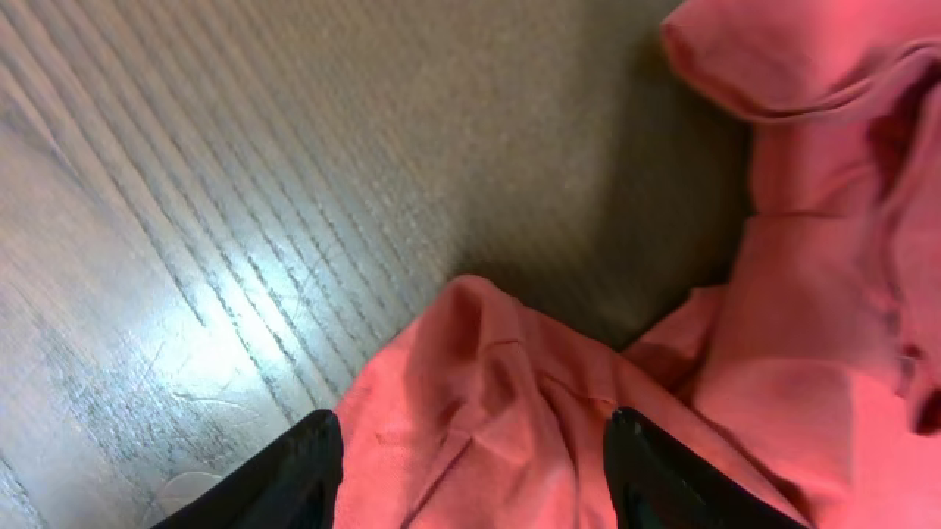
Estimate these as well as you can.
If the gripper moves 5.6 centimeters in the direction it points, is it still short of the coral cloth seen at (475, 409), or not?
Nope

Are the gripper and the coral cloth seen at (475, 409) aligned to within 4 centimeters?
Yep

